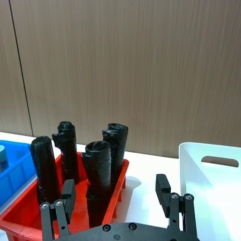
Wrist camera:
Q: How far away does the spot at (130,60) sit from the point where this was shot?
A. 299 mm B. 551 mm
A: B.
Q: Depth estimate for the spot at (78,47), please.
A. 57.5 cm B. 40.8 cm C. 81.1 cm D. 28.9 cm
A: A.
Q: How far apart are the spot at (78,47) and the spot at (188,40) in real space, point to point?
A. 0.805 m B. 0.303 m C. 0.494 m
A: B.
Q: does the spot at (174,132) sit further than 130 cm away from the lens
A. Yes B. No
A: B.
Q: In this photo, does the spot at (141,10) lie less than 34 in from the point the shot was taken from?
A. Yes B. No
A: A.
